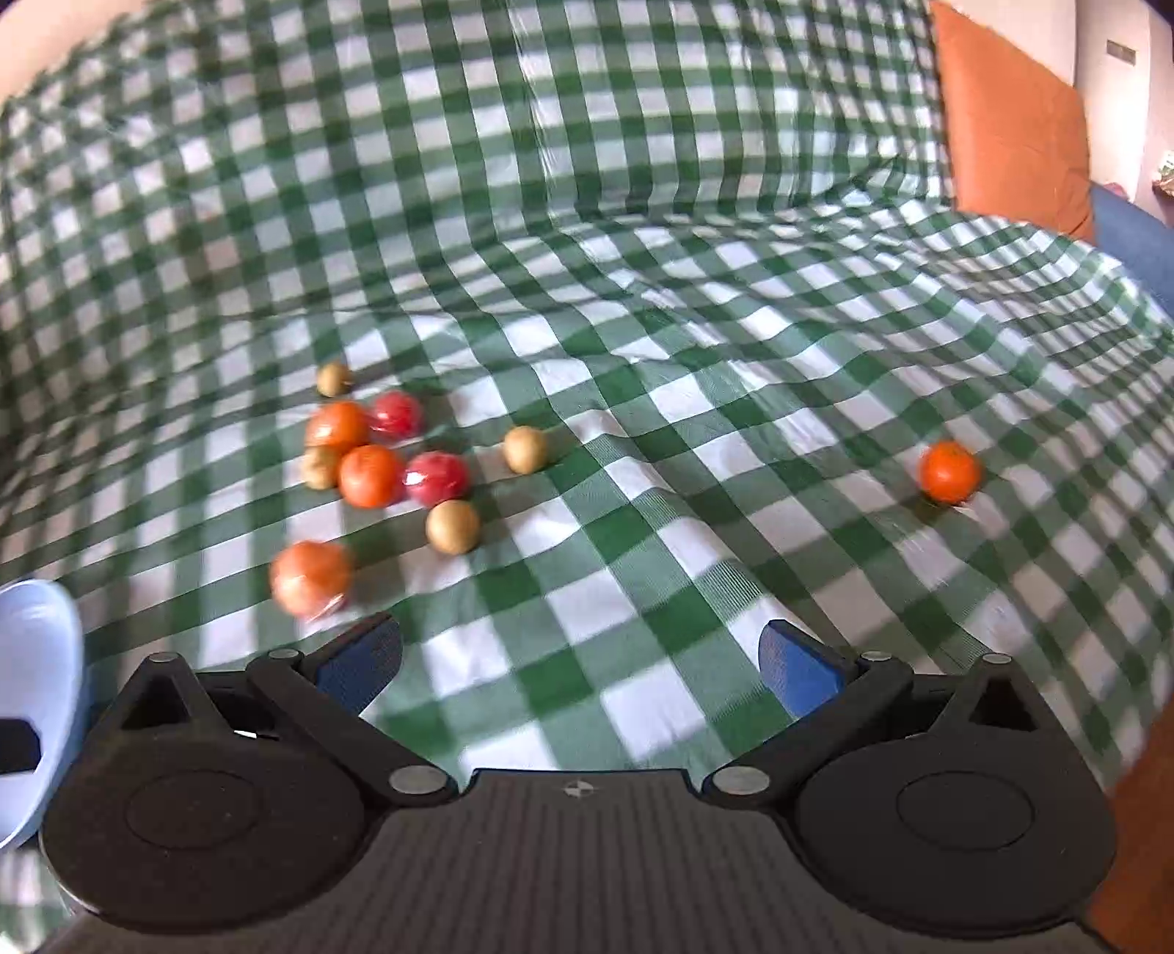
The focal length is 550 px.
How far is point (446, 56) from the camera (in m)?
0.413
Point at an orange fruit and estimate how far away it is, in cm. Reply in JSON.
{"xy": [373, 472], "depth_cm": 28.7}
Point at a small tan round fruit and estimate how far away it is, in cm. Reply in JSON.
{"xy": [454, 525], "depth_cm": 26.7}
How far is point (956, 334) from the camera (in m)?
0.417
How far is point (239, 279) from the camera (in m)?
0.458
